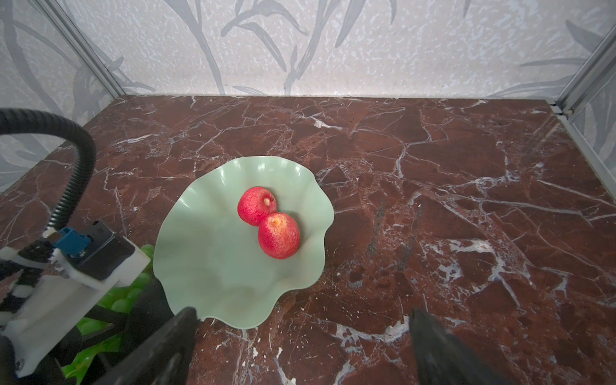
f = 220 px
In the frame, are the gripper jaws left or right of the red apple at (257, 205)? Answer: right
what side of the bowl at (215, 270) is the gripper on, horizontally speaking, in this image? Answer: right
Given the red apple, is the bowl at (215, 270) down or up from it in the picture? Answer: down
